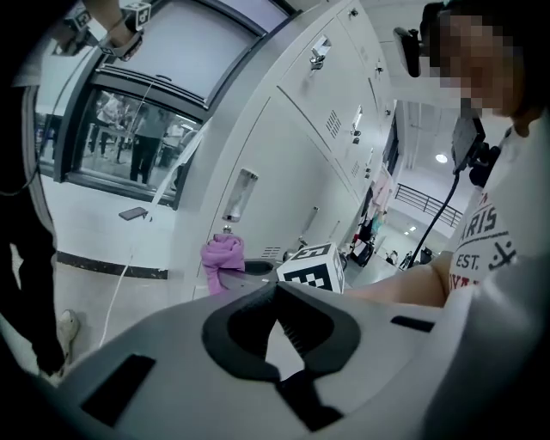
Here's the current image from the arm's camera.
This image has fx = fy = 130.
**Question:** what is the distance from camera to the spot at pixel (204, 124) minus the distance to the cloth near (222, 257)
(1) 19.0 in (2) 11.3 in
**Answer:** 1

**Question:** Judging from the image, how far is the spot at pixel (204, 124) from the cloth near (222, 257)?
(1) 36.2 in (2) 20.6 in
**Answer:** 1

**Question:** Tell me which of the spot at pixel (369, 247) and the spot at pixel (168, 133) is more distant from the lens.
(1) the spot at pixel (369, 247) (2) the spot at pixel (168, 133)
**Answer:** 1

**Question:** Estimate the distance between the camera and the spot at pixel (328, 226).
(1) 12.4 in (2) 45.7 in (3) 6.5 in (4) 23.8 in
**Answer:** 4

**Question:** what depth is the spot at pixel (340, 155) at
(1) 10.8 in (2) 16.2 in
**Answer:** 2

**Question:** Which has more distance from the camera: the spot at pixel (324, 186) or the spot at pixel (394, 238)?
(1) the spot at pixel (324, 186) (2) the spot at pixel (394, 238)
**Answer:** 2

